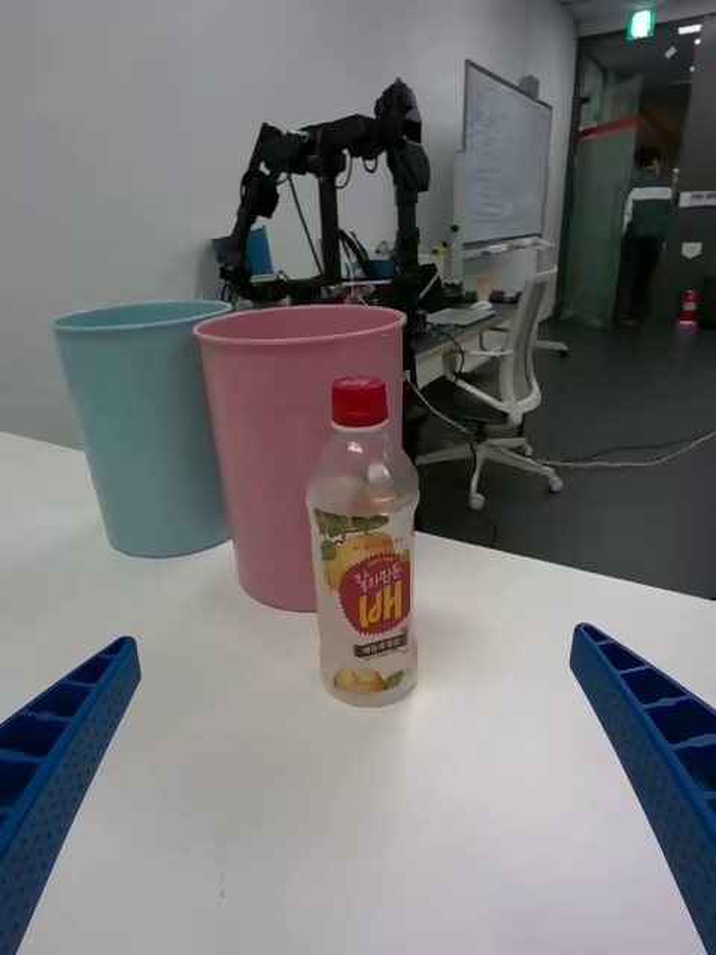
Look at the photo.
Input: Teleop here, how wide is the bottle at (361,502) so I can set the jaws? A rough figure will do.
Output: Approximately 6 cm
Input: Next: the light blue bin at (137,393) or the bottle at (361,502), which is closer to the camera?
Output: The bottle
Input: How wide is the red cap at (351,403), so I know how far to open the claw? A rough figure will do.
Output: Approximately 3 cm
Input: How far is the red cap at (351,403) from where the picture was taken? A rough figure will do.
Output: Approximately 32 cm
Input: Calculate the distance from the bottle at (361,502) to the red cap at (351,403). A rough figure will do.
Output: Approximately 5 cm
